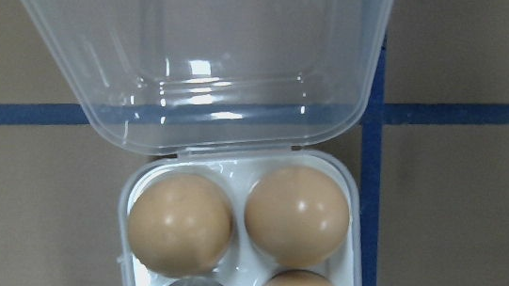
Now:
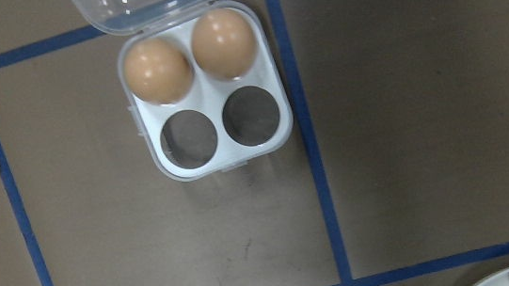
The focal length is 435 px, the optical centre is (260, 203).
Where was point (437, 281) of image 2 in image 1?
out of view
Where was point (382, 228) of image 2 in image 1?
out of view
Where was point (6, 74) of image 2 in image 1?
out of view
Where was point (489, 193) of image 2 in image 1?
out of view
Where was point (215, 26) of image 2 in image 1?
[297, 201]
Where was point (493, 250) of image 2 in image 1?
out of view
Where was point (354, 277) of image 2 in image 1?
out of view
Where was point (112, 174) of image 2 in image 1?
out of view
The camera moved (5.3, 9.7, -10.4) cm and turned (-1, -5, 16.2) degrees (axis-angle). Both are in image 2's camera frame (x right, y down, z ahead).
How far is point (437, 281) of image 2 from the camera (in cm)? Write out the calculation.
In image 1: out of view, so can't triangulate
Depth ≈ 33.8 cm
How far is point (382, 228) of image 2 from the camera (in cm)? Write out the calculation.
In image 1: out of view, so can't triangulate
Depth ≈ 33.4 cm
